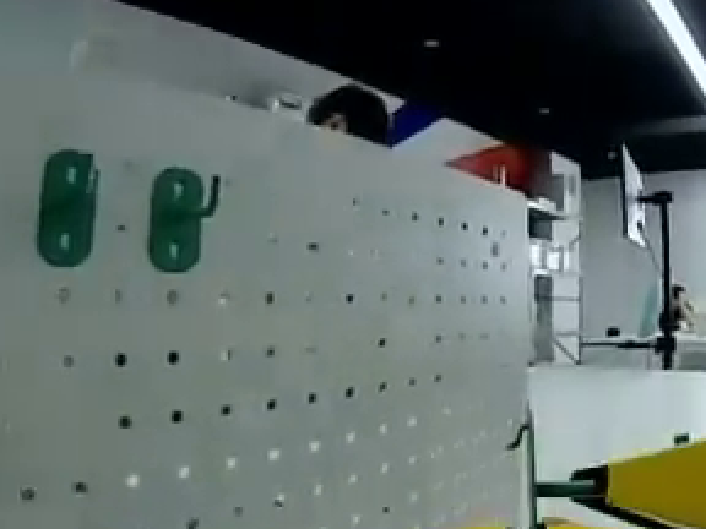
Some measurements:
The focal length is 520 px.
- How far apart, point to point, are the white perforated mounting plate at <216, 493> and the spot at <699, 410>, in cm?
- About 121.3 centimeters.
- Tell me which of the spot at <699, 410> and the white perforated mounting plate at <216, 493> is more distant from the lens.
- The spot at <699, 410>.
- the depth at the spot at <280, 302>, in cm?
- About 25.8 centimeters.
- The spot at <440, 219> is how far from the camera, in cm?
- About 34.2 centimeters.
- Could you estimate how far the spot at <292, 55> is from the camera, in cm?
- About 319.3 centimeters.
